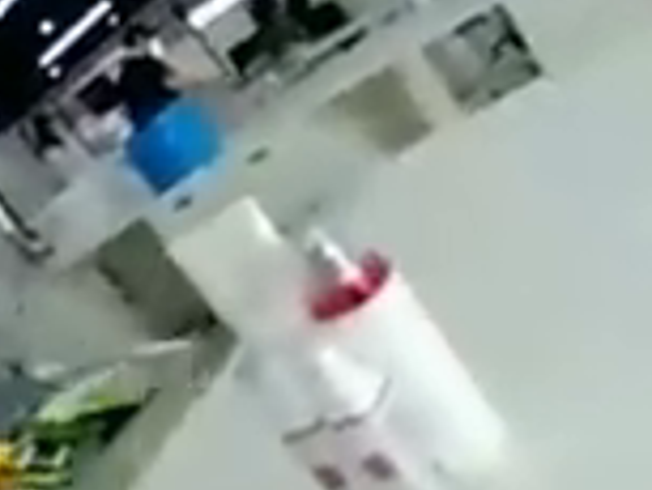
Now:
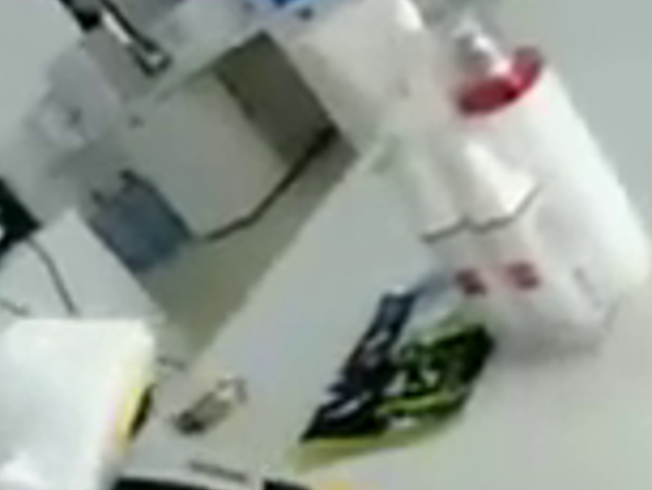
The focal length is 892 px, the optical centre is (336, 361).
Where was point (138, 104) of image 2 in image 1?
[21, 291]
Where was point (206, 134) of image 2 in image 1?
[87, 321]
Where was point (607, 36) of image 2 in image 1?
[466, 221]
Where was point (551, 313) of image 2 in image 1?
out of view
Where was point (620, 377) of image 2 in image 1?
out of view
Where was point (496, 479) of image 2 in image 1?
out of view
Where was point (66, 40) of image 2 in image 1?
out of view
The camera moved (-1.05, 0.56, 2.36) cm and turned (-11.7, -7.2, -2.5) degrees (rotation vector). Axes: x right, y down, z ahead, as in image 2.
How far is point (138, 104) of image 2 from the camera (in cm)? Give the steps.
Match in image 1: (21, 291)
Lens distortion: too large to triangulate
Depth by eye ≈ 376.2 cm
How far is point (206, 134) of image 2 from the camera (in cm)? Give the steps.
Match in image 1: (87, 321)
Lens distortion: too large to triangulate
Depth by eye ≈ 385.9 cm
